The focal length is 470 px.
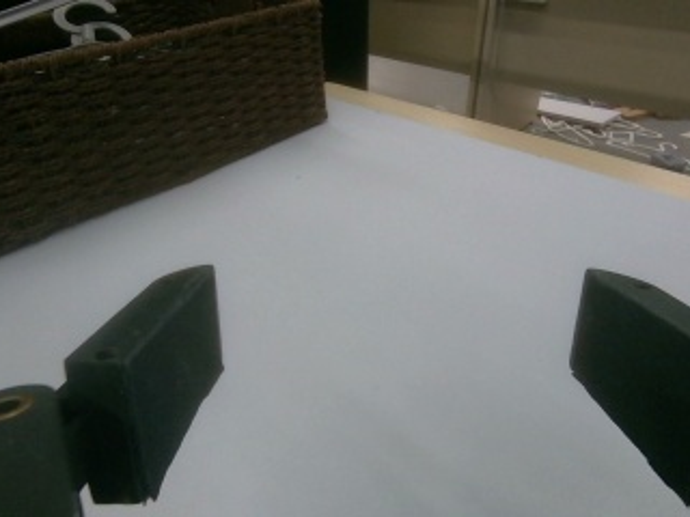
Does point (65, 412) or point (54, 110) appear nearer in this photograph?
point (65, 412)

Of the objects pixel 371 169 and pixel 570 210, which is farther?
pixel 371 169

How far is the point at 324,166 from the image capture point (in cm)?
44.1

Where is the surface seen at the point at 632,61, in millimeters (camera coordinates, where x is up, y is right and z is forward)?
(612, 893, 1426)

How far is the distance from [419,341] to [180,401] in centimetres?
19.5

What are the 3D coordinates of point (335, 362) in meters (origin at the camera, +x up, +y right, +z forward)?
(-0.056, -0.005, 0.252)

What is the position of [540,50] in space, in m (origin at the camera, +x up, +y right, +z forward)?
(0.721, 0.677, 1.602)

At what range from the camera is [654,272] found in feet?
0.991

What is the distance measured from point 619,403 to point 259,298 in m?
0.235

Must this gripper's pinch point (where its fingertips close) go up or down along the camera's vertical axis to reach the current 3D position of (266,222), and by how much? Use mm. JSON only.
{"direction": "up", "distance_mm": 34}

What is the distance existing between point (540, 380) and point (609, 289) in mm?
169

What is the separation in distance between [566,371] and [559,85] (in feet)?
5.428

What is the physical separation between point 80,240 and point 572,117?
7.844 feet

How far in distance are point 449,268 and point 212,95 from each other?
0.855 feet

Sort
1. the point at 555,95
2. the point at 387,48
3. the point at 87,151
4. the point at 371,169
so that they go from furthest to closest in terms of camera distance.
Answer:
1. the point at 555,95
2. the point at 387,48
3. the point at 371,169
4. the point at 87,151

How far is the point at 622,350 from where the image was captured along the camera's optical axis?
84mm

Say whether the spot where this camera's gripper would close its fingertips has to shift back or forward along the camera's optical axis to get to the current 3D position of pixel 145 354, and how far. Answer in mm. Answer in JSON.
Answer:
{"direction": "back", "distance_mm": 41}

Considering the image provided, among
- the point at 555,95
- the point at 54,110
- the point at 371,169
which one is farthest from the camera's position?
the point at 555,95

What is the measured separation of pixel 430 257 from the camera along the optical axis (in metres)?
0.324

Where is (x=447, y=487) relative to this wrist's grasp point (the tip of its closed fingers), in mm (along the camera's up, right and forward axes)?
(-90, 32, 83)

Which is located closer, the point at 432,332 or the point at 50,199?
the point at 432,332

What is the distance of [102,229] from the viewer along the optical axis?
36.7 centimetres

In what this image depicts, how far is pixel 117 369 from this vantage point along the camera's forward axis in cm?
6.5

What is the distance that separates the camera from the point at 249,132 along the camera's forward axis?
0.457 meters

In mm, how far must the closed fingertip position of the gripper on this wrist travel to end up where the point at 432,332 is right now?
163

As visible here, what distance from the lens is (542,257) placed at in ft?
1.047

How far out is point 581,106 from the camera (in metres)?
2.312
